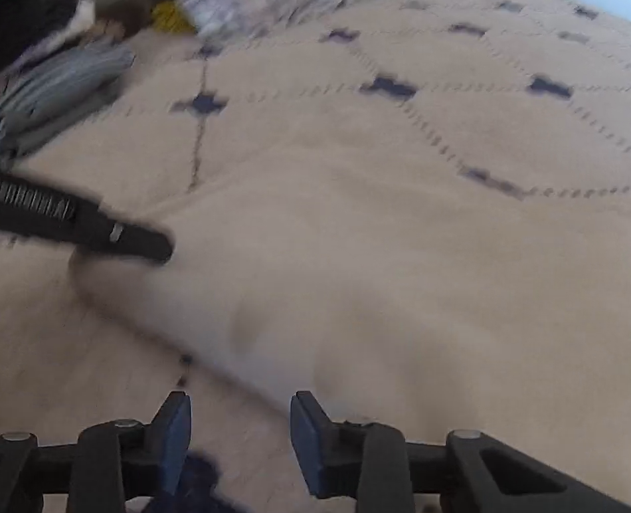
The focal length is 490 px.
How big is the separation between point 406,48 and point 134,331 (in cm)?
53.0

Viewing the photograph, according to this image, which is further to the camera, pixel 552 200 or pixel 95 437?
pixel 552 200

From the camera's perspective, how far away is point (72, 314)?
0.255m

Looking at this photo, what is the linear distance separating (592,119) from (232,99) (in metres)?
0.381

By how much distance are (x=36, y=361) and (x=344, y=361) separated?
0.530 feet

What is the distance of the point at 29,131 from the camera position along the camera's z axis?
44.0cm

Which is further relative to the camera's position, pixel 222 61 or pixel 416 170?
pixel 222 61

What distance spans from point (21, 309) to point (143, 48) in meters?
0.602

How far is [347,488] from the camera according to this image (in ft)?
0.294

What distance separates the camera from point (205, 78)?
0.568 m

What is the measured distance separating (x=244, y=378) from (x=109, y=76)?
1.563ft

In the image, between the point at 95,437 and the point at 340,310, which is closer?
the point at 95,437

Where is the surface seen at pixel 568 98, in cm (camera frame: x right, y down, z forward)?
(29.0, -17.7, 48.6)

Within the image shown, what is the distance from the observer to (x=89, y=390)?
210 mm

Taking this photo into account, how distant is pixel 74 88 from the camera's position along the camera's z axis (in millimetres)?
492

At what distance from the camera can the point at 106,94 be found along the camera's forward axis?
0.533 m

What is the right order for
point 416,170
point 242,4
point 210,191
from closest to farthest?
1. point 210,191
2. point 416,170
3. point 242,4

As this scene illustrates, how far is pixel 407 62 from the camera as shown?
56.4 cm

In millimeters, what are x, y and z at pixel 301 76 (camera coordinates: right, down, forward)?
(-11, -205, 539)

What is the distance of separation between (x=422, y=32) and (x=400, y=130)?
351 millimetres

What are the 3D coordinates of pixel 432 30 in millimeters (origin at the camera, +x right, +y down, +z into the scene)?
(187, -343, 686)

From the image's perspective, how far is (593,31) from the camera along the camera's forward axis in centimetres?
73.2

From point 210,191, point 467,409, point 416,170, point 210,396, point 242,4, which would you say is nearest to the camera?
point 467,409
